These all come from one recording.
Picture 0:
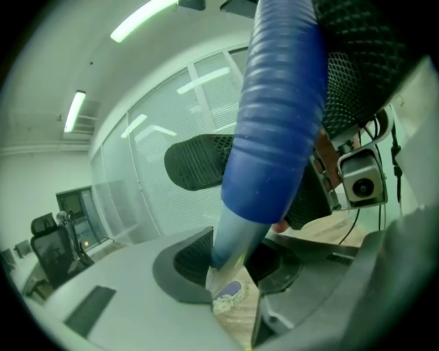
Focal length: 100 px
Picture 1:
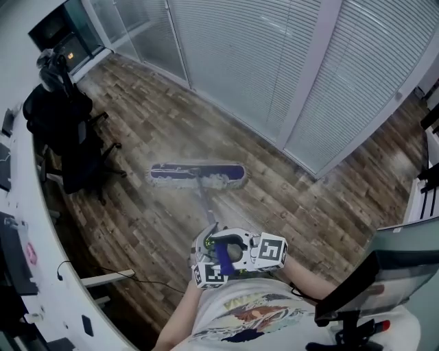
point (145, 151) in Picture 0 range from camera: 118.2 cm
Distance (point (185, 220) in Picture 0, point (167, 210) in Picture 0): 28.3 cm
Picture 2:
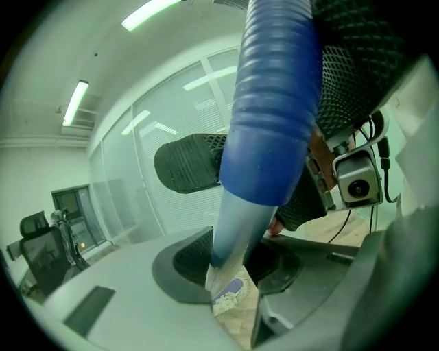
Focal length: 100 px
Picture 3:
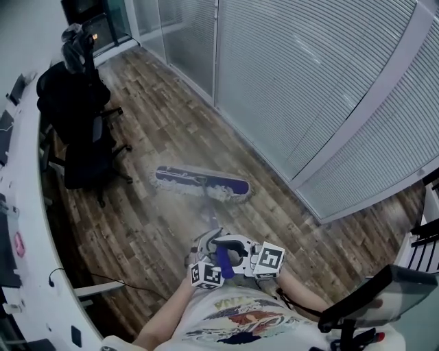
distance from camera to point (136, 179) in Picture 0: 127.6 cm
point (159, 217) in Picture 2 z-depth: 120.4 cm
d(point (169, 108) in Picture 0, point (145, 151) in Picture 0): 63.2 cm
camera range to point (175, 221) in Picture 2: 115.9 cm
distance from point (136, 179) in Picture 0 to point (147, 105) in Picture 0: 107.6 cm
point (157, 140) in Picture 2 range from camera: 108.7 cm
